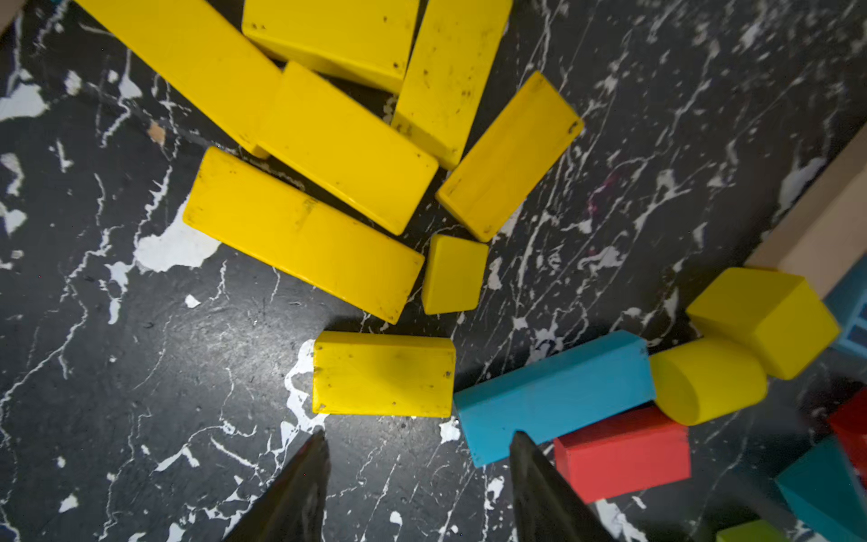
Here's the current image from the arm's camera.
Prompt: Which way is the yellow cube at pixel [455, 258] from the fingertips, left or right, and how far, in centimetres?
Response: 1.3cm to the right.

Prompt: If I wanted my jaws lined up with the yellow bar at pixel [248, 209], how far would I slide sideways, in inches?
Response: 2.6in to the left.

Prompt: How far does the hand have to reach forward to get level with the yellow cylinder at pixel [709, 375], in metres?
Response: About 0.036m.

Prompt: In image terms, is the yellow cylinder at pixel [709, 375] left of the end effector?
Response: No.

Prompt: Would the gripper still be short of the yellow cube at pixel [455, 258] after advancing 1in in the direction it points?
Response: Yes.

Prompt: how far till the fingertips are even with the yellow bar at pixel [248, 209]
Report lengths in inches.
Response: About 2.0in.

